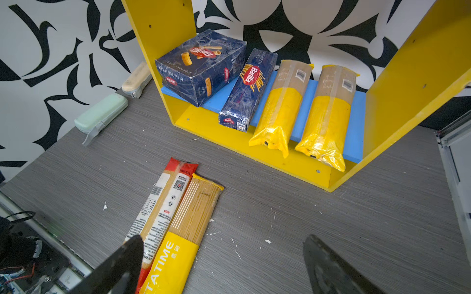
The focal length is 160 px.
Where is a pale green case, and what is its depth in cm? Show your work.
Position in the image: (95, 118)
Endpoints: (90, 107), (107, 124)
Apparent size = sqrt((107 - 90)^2 + (124 - 107)^2) = 24 px
Physical size: about 8.1 cm
Depth = focal length * physical size / apparent size = 160 * 8.1 / 24 = 54.0 cm
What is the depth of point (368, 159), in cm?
29.6
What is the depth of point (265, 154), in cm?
47.5
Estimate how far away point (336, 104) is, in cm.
33.6
